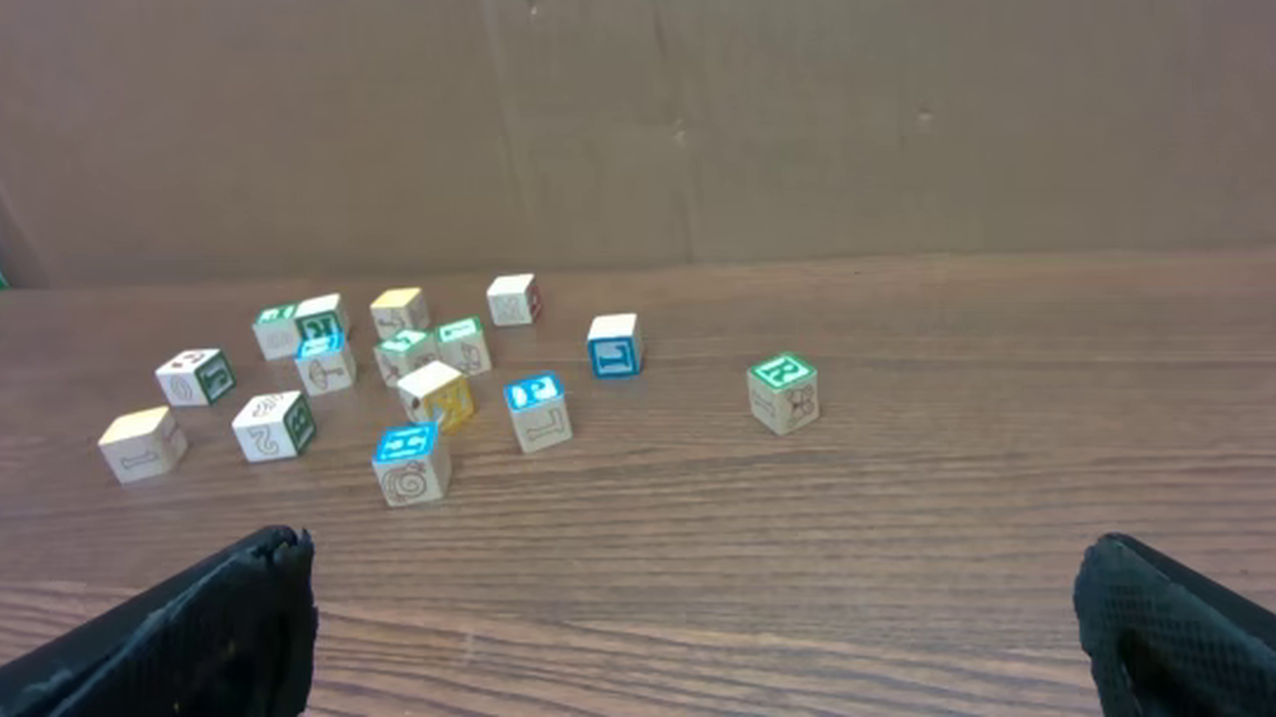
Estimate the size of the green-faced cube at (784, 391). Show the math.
Physical size ≈ 4.2 cm
Edges: (769, 358), (800, 427)
Apparent size = √((800 - 769)² + (427 - 358)²) = 76 px
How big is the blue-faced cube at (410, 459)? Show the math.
Physical size ≈ 4.0 cm
Edges: (405, 428), (418, 501)
Apparent size = √((418 - 405)² + (501 - 428)²) = 74 px
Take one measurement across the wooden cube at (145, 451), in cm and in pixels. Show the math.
Physical size ≈ 4.0 cm
Edges: (128, 415), (157, 474)
Apparent size = √((157 - 128)² + (474 - 415)²) = 66 px
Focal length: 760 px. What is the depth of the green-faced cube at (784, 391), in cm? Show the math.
Depth = focal length · physical size / apparent size = 760 · 4.2 / 76 = 42.0 cm
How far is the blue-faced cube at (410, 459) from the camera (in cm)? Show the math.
Depth = focal length · physical size / apparent size = 760 · 4.0 / 74 = 41.1 cm
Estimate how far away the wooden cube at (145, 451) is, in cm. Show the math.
Depth = focal length · physical size / apparent size = 760 · 4.0 / 66 = 46.1 cm
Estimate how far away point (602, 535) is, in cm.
36.8
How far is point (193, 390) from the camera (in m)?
0.527
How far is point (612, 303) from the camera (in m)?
0.604
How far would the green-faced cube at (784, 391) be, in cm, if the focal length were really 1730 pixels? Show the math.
Depth = focal length · physical size / apparent size = 1730 · 4.2 / 76 = 95.6 cm
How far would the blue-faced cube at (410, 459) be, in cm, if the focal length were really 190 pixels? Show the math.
Depth = focal length · physical size / apparent size = 190 · 4.0 / 74 = 10.3 cm
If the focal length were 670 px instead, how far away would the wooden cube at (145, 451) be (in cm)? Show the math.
Depth = focal length · physical size / apparent size = 670 · 4.0 / 66 = 40.6 cm
